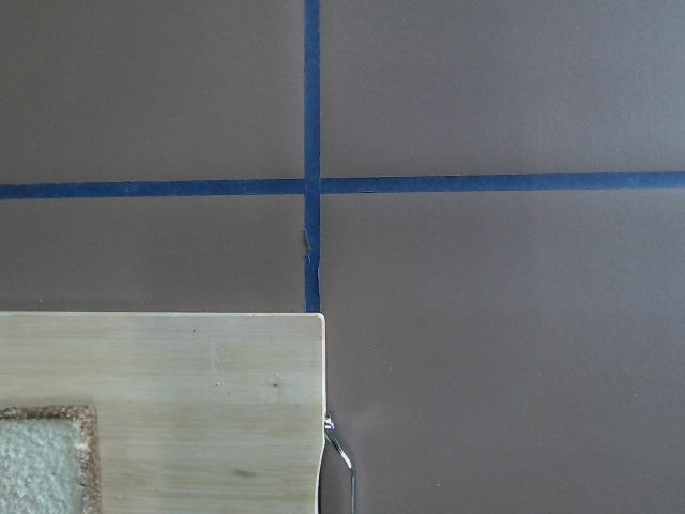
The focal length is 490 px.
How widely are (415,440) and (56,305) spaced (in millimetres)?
253

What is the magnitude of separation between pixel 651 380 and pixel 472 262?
5.21 inches

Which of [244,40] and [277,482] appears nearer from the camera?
[277,482]

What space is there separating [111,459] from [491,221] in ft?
0.930

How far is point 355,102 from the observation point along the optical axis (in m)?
0.321

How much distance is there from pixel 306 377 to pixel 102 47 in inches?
10.13

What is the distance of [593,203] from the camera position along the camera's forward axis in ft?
1.023

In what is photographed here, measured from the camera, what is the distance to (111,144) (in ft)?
1.082

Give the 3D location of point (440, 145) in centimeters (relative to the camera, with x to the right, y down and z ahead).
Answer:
(6.2, -7.1, 31.7)

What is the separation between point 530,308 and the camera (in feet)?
1.026

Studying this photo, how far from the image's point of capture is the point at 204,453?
30.8 cm

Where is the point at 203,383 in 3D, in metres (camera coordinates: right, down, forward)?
(-0.087, 0.080, 0.309)

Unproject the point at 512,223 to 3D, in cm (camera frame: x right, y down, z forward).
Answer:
(10.7, -2.0, 31.4)

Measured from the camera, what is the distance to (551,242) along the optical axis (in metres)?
0.313

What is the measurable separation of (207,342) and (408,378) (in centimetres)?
12.9

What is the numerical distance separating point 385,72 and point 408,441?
0.237m

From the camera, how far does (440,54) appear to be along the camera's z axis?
318 millimetres

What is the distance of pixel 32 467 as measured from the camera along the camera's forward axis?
314 millimetres

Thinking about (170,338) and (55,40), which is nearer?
(170,338)

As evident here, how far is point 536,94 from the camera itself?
1.031ft
